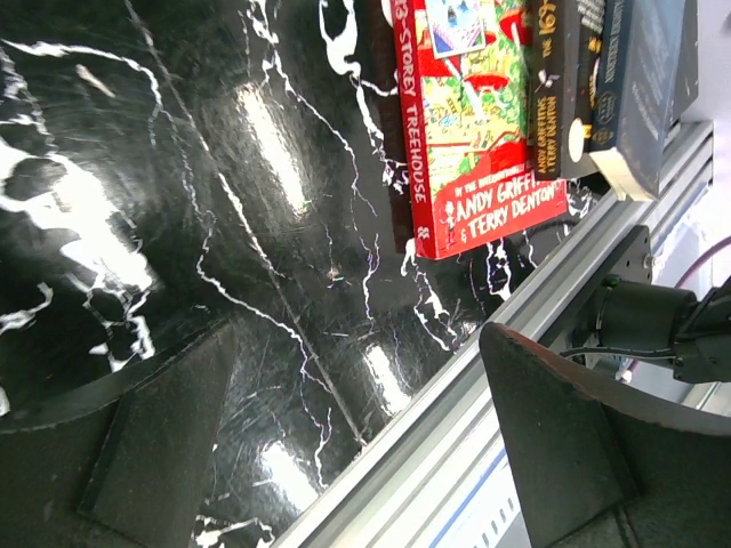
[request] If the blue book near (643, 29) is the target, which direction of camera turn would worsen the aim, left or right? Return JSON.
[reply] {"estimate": "left"}
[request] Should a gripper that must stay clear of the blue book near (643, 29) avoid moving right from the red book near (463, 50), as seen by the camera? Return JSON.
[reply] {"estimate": "yes"}
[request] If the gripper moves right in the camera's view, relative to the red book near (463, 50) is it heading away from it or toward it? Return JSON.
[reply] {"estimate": "toward it"}
